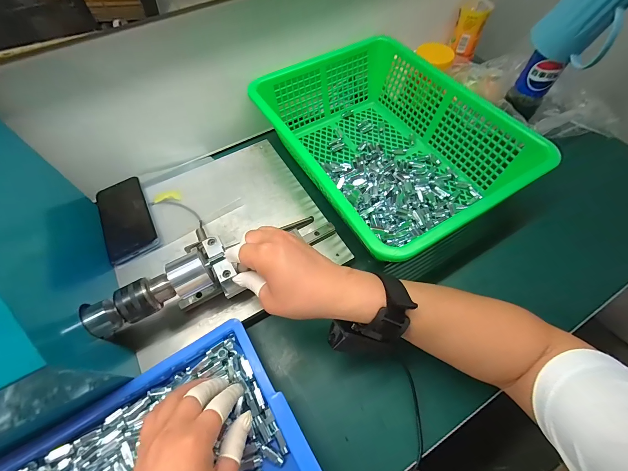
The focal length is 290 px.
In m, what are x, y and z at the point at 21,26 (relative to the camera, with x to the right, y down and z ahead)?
(-1.390, -0.996, 1.372)

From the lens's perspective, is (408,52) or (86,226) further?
(408,52)

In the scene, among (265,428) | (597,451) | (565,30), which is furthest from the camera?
(565,30)

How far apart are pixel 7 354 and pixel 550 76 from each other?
30.72 inches

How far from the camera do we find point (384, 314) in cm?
27.7

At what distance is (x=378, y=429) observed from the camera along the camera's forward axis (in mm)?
332

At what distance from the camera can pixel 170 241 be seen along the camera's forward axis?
443 mm

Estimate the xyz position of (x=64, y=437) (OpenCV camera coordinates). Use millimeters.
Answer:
(-275, 222, 317)

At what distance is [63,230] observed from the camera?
0.430 m

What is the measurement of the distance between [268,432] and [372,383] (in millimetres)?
131

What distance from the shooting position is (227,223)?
449mm

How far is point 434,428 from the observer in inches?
12.72

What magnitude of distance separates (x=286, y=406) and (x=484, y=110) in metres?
0.500

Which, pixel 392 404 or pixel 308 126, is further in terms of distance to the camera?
pixel 308 126

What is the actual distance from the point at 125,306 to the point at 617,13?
2.390ft

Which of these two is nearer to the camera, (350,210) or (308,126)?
(350,210)

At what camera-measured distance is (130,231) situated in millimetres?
428

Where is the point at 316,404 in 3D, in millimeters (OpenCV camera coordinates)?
(4, 204, 349)

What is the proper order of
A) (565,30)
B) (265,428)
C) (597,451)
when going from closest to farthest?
(597,451) < (265,428) < (565,30)

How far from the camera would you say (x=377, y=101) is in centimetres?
61.5

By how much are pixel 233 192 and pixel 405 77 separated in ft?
1.277

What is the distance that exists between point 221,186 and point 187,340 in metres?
0.246

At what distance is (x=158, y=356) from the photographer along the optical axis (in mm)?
352
